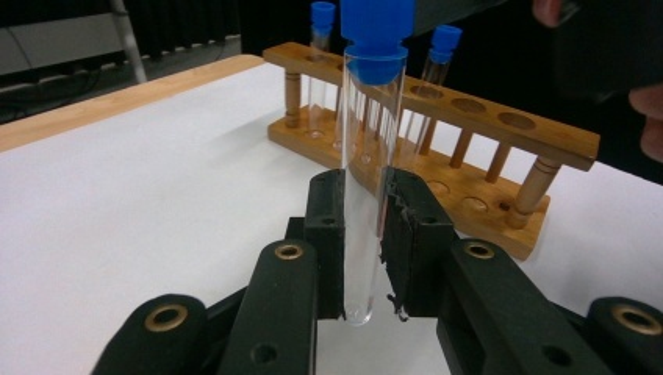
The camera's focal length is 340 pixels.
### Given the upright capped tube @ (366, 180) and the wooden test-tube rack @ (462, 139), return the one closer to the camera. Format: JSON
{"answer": "upright capped tube"}

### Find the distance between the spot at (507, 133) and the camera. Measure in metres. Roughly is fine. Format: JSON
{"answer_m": 0.20}

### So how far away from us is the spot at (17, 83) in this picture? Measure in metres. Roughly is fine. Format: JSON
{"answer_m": 1.62}

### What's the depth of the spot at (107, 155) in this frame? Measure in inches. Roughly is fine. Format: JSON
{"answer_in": 12}

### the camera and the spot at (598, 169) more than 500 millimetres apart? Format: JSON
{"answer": false}

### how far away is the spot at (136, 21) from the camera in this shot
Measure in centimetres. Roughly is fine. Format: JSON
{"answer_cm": 188}

